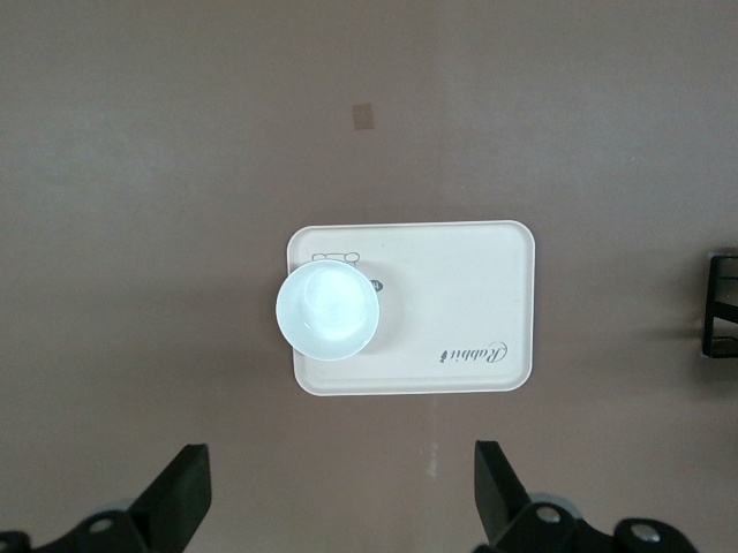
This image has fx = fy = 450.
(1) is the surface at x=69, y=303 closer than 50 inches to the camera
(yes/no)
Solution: Yes
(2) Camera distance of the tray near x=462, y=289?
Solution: Approximately 22.3 inches
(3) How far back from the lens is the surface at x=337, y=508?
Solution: Approximately 24.3 inches
